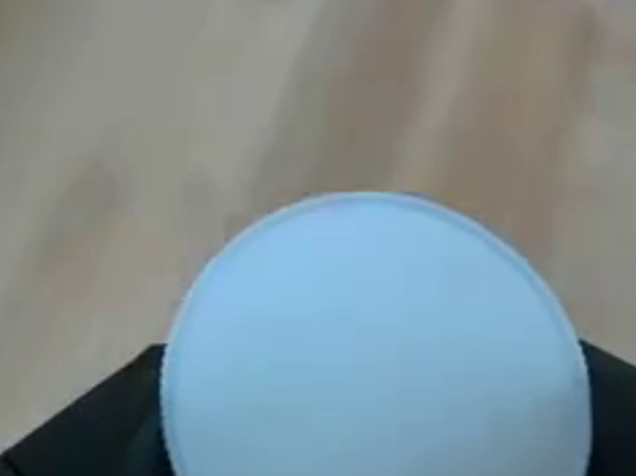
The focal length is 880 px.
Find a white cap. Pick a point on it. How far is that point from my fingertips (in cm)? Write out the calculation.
Where the fingertips would meet: at (358, 386), depth ≈ 11.0 cm
White cap: at (372, 382), depth ≈ 9.1 cm
Forward = object depth − fingertip depth = 9.1 − 11.0 = -1.9 cm
Right of the fingertips ≈ 0.0 cm
Down from the fingertips ≈ -0.4 cm
Straight-line distance = √(forward² + right² + down²) = √((-1.9)² + 0.0² + (-0.4)²) = 1.9 cm
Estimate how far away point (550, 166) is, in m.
0.248
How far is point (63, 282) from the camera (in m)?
0.231
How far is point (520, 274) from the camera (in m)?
0.096
